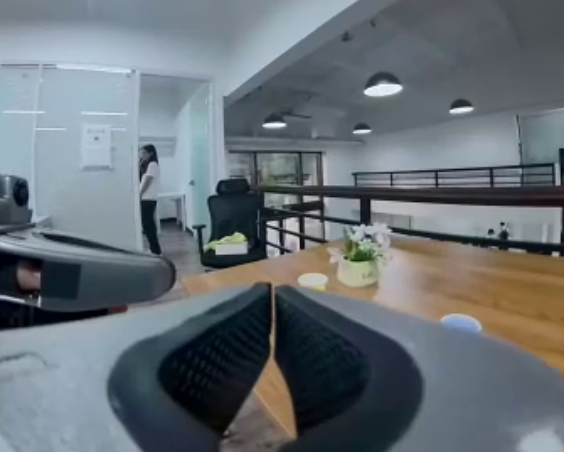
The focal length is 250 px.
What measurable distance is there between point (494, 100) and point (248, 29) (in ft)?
17.020

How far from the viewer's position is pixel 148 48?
7.633 ft

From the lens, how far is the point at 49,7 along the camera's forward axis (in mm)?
1522

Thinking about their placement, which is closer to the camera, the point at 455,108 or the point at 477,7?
the point at 477,7

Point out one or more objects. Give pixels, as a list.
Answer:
- yellow cup (310, 282)

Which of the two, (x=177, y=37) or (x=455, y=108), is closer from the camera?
(x=177, y=37)

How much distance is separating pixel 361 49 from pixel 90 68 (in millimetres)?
4442

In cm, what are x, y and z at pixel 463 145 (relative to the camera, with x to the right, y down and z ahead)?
(422.7, -160.6, 499.0)

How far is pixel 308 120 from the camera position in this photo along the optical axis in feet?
19.617

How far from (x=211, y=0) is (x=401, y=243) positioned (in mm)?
3475

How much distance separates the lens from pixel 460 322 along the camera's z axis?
0.466 m

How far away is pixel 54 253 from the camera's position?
10.8 centimetres

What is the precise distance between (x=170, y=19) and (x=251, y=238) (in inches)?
115.35

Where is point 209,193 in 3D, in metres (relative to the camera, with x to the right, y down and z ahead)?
(-0.950, -0.409, 3.246)

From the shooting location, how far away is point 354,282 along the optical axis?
800 mm

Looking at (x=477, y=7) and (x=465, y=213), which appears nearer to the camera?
(x=477, y=7)

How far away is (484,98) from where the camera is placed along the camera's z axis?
4169 millimetres

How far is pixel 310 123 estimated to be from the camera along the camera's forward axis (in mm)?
6024
